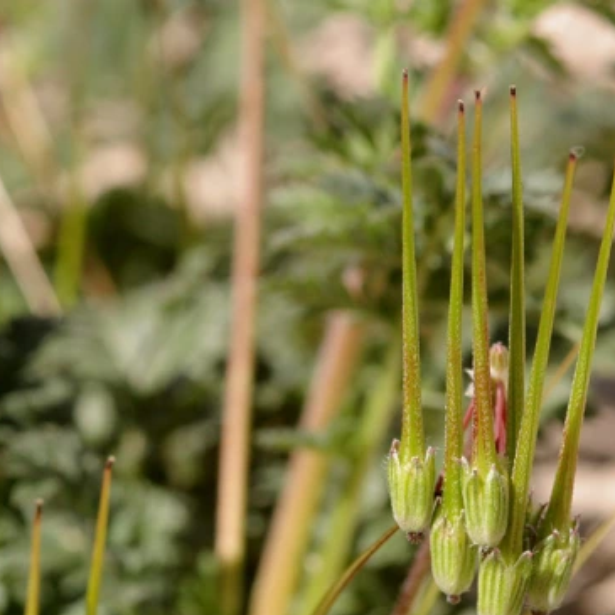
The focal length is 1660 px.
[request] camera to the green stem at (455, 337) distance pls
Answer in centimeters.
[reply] 12.4 cm
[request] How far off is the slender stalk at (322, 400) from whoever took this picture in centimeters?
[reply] 21.0 cm
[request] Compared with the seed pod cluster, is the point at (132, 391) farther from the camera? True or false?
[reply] true
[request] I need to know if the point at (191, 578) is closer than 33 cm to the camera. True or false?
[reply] true
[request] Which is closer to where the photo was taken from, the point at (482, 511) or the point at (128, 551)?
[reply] the point at (482, 511)
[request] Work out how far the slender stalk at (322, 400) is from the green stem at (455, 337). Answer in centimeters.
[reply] 8.7 cm
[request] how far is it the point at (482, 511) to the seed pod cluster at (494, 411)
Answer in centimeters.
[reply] 1.1 cm
